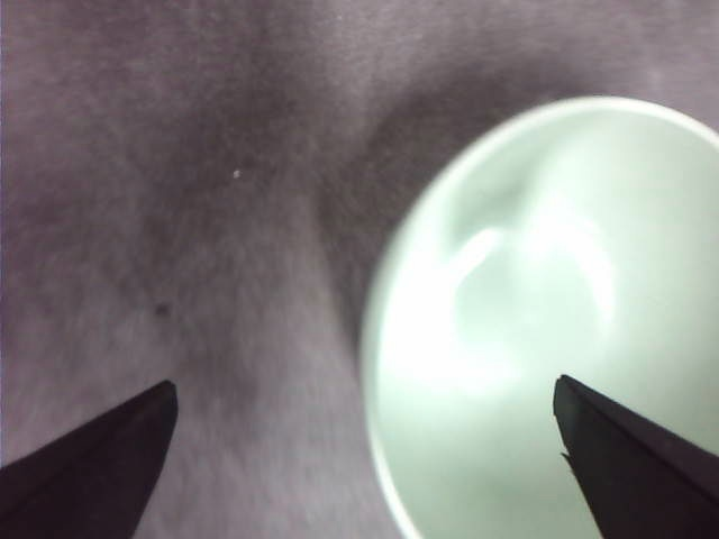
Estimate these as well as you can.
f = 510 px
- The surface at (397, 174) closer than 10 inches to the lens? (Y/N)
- Y
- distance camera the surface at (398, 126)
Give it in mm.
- Estimated at 174 millimeters.
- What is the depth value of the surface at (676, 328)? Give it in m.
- Roughly 0.180 meters.
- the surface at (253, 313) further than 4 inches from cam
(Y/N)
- Y
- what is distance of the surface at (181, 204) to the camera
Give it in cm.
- Depth: 15.8 centimeters.
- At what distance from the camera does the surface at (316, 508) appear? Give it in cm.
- Depth: 17.3 centimeters.
